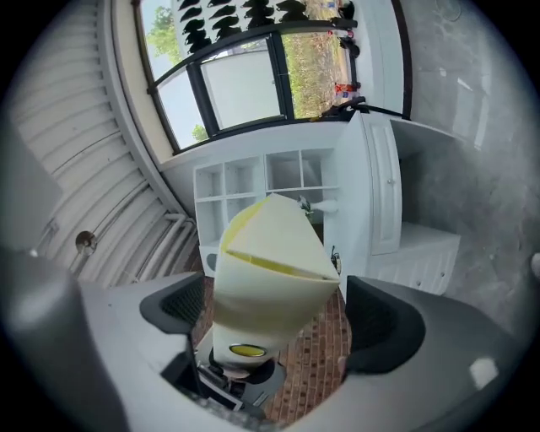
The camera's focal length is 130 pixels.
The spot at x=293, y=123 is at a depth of 105.0 cm.
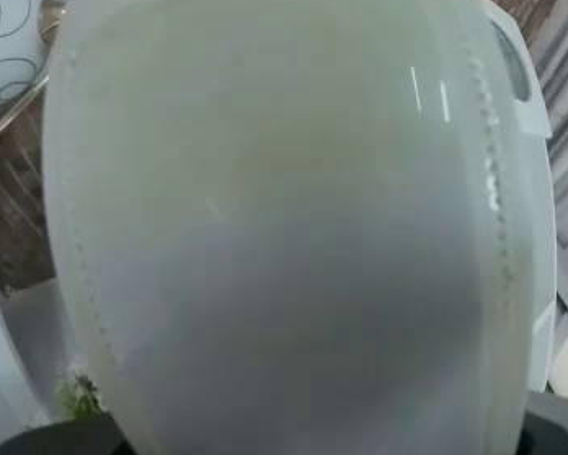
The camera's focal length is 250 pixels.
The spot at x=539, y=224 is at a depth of 36.2 cm.
